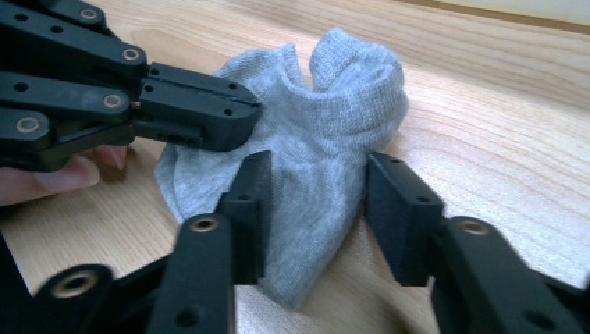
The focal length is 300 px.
Distance of the surface at (252, 118) from the lens (cm)?
10 cm.
Need depth of the surface at (41, 20) from the camera. Use cm.
10 cm.
Report the depth value at the surface at (81, 41). Use cm.
10 cm.
The surface at (258, 317) is further than the surface at (386, 176) by how much (cm)?
2 cm.
Which has the lower depth value, the surface at (196, 194) or the surface at (464, 91)?
The surface at (196, 194).
What distance separates the surface at (258, 317) from the surface at (81, 41) (cm)?
11 cm.
Straight-line distance, the surface at (41, 20) to the surface at (386, 176) (cm)?
12 cm.
